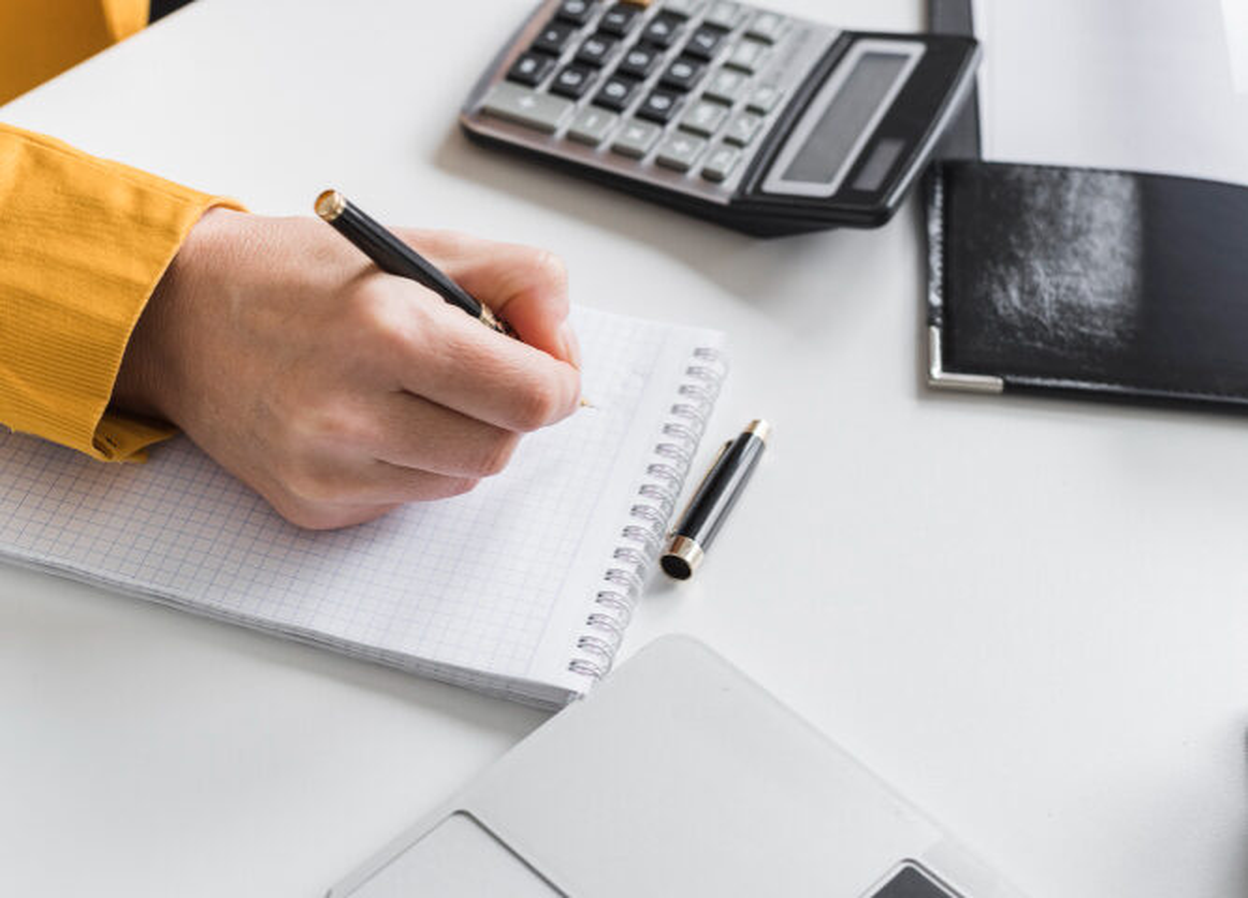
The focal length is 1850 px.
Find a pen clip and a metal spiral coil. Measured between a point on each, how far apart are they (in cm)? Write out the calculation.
Pen clip: pixel (698, 487), depth ~ 69.2 cm
Metal spiral coil: pixel (650, 513), depth ~ 67.6 cm
Offset across the image ~ 2.1 cm
Depth offset = 69.2 - 67.6 = 1.6 cm
Distance = sqrt(offset across the image**2 + depth offset**2) = sqrt(2.1**2 + 1.6**2) = 2.6 cm
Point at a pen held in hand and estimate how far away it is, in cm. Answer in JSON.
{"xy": [403, 259], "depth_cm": 64.9}
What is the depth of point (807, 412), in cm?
72.4
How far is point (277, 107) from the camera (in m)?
0.849
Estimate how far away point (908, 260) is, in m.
0.782
